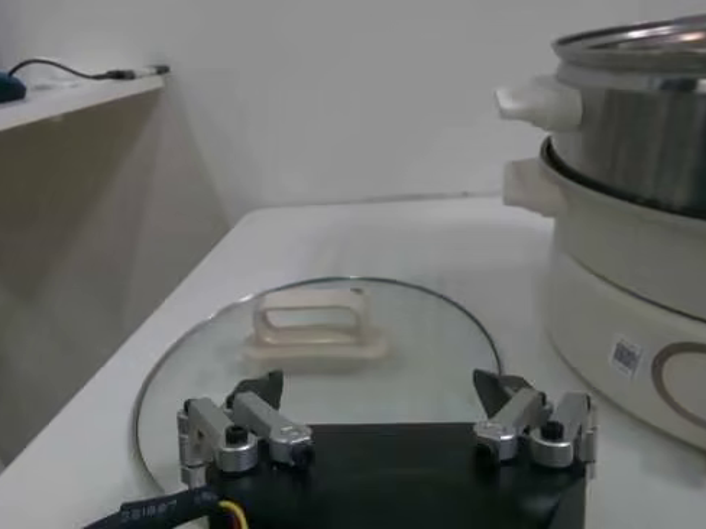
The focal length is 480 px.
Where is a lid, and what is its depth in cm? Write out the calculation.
Position in the image: (397, 377)
Edges: (135, 410), (483, 329)
Size in pixels = sqrt((483 - 135)^2 + (410 - 329)^2) = 357 px
Physical size ≈ 28.6 cm
Distance = focal length * physical size / size in pixels = 480 * 28.6 / 357 = 38.5 cm
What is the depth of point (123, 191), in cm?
76.7
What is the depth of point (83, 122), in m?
0.721
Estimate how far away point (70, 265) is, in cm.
85.2
